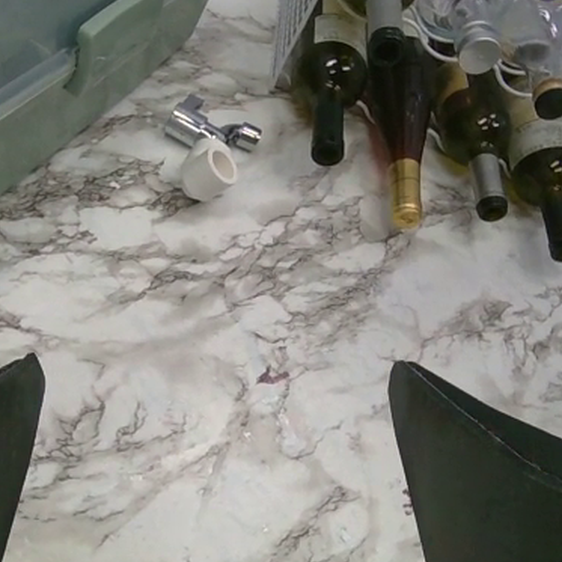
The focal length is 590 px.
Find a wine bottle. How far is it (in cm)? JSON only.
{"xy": [329, 80], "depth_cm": 55.2}
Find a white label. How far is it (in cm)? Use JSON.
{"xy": [540, 134], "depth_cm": 63.4}
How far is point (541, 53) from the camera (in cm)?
55.1
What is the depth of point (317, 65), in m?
0.555
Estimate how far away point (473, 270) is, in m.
0.588
